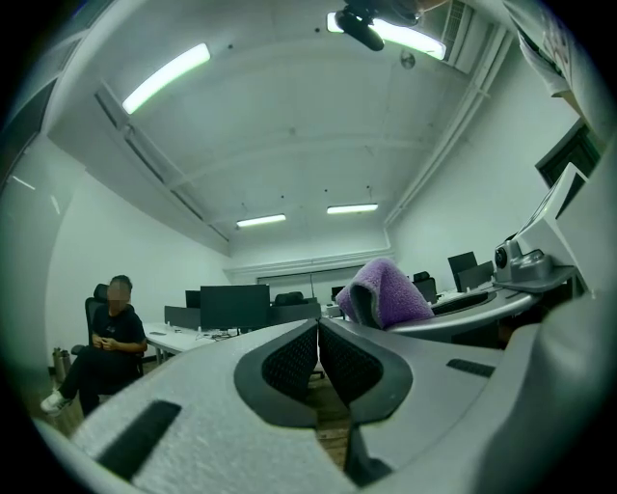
Q: Estimate the distance between the camera and the spot at (332,128). Use a full sentence.
A: The z-distance from the camera to the spot at (332,128) is 6.6 ft.
Q: Can you tell me whether the spot at (347,141) or the spot at (372,175) is closer to the camera? Use a full sentence.
A: In the comparison between the spot at (347,141) and the spot at (372,175), the closer to the camera is the spot at (347,141).
Q: From where this photo was taken, how far away is the spot at (257,215)? Use a full sentence.
A: From the lens, the spot at (257,215) is about 12.8 ft away.
Q: I'd like the distance from the camera to the spot at (281,173). Use a full sentence.
A: The distance from the camera to the spot at (281,173) is 9.2 ft.
Q: The spot at (407,267) is how far from the camera? Use a full sentence.
A: The spot at (407,267) lies at roughly 11.4 ft from the camera.
Q: Guess how far the spot at (355,142) is from the lens. Use a full sentence.
A: In camera coordinates, the spot at (355,142) has a depth of 7.0 ft.
Q: How far apart are the spot at (347,141) and the spot at (372,175) in real space, point to point? Use a full sentence.
A: The spot at (347,141) and the spot at (372,175) sit about 3.8 ft from each other.
Q: Not the pixel distance, the real one: how far is the spot at (281,173) from the spot at (332,128)? Use a full sentence.
A: Taking depth into account, the spot at (281,173) and the spot at (332,128) are 4.4 ft apart.
